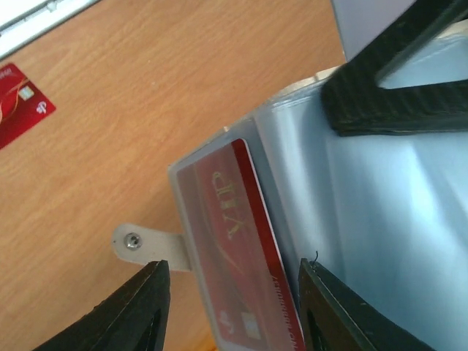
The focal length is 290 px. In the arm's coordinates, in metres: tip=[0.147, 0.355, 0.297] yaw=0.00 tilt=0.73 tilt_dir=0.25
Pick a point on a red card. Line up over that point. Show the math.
Red card: at (25, 106)
Where the gripper would land: (59, 148)
Offset right in the image ≈ -0.023 m
Offset up in the image ≈ 0.045 m
Image right, in the arm's axes = (cos(yaw), sin(yaw)) = (cos(0.00), sin(0.00)) = (1.000, 0.000)
Image up, in the arm's axes = (-sin(yaw), cos(yaw)) = (0.000, 1.000)
Move = offset right × image right + offset up × image up = -0.023 × (1.000, 0.000) + 0.045 × (0.000, 1.000) = (-0.023, 0.045) m
Target = tip + move = (0.147, 0.355) + (-0.023, 0.045) = (0.124, 0.400) m
Distance to move = √((-0.023)² + 0.045²) = 0.051 m
Lined up to begin with (within 0.02 m)? 0.051 ≥ 0.02, so no
